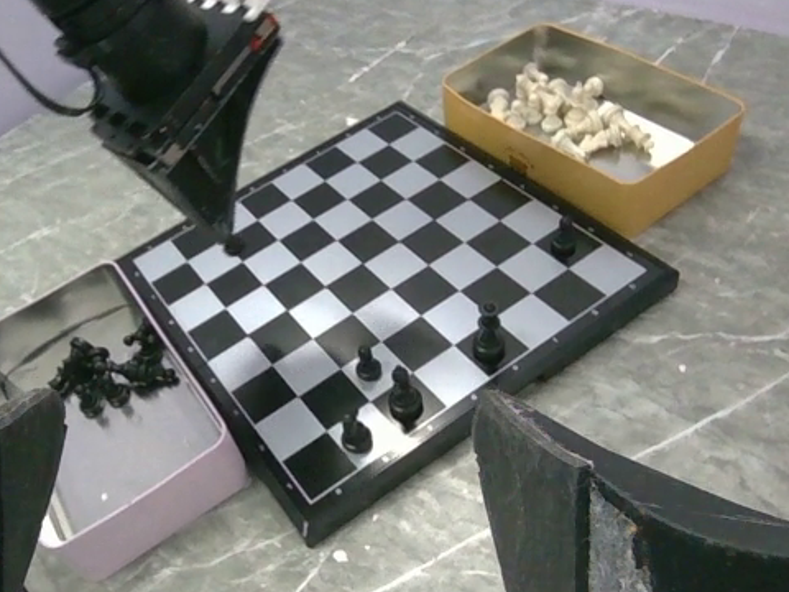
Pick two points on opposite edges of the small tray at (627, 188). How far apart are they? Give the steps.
Physical size ≈ 20.9 cm
Edges: (453, 71), (712, 180)
Apparent size = √((712 − 453)² + (180 − 71)²) = 281 px
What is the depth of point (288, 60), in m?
0.729
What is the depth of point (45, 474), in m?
0.140
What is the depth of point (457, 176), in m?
0.535
